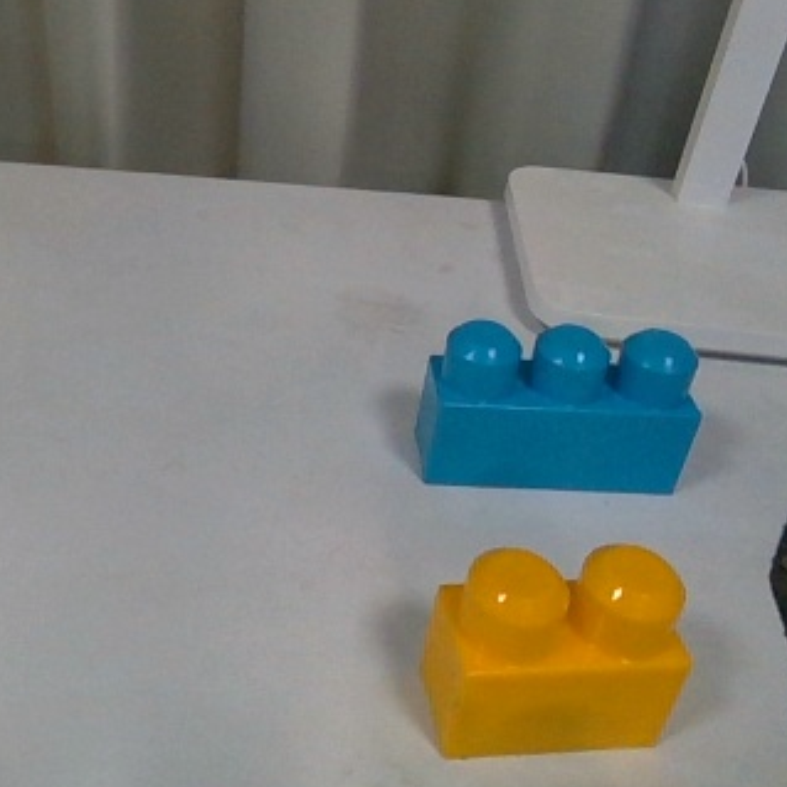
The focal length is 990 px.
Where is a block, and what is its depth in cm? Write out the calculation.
Pixel: (571, 415)
Opposite edges: (421, 401), (700, 413)
Apparent size = sqrt((700 - 421)^2 + (413 - 401)^2) = 279 px
Real size ≈ 10.0 cm
Depth = focal length * real size / apparent size = 990 * 10.0 / 279 = 35.5 cm
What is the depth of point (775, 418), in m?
0.422
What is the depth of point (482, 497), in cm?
37.0
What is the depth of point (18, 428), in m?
0.395
